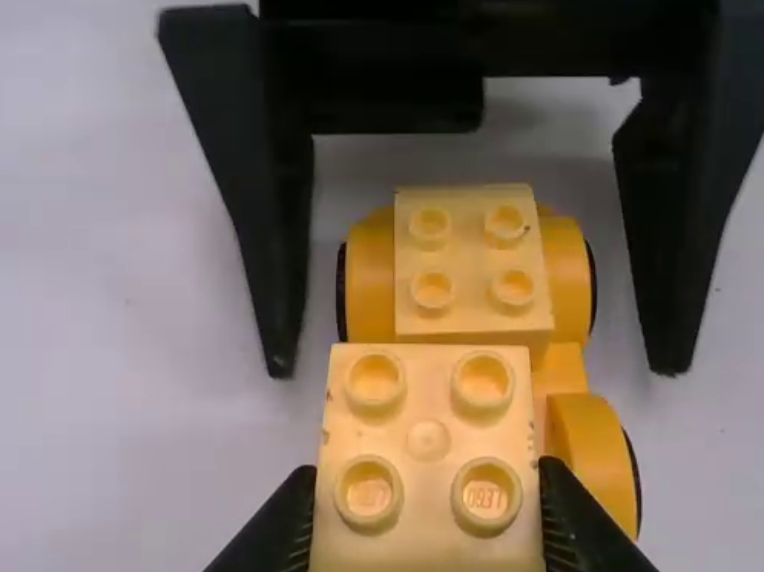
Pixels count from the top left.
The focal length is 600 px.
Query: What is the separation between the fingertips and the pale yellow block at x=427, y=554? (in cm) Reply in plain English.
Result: Distance from the fingertips to the pale yellow block at x=427, y=554: 1.7 cm.
